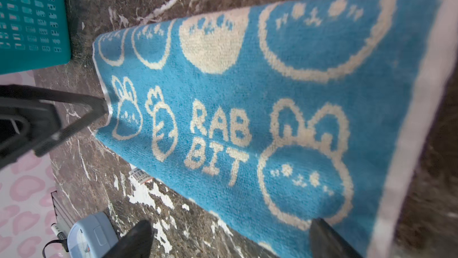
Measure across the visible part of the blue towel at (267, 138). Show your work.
Real size ~ 22.5 cm
Endpoints: (115, 151), (429, 126)
Size in pixels = sqrt((429 - 115)**2 + (151 - 126)**2) = 315 px
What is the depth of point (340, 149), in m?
0.087
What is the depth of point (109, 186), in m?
0.307
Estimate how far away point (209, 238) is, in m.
0.178
